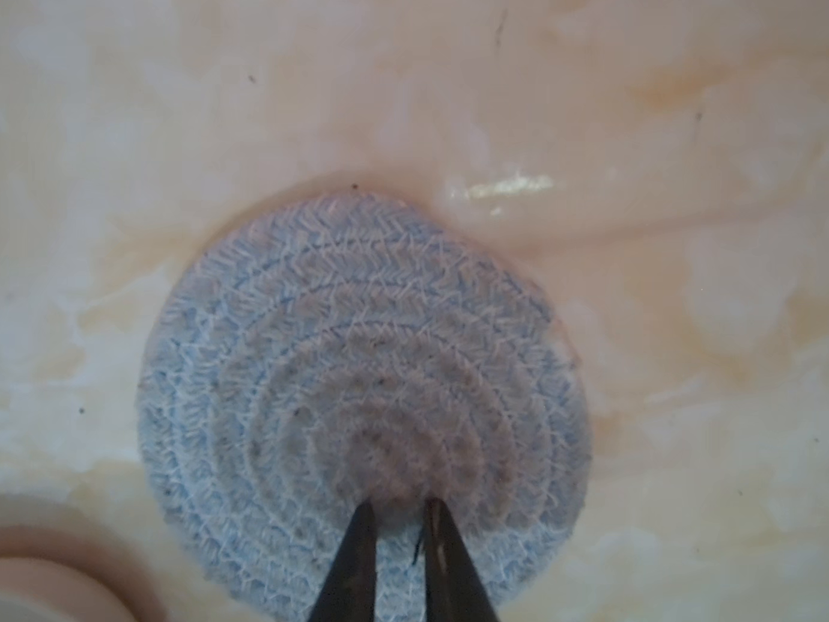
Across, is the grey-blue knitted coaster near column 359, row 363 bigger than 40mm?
yes

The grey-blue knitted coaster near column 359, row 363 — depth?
Looks like 8.7cm.

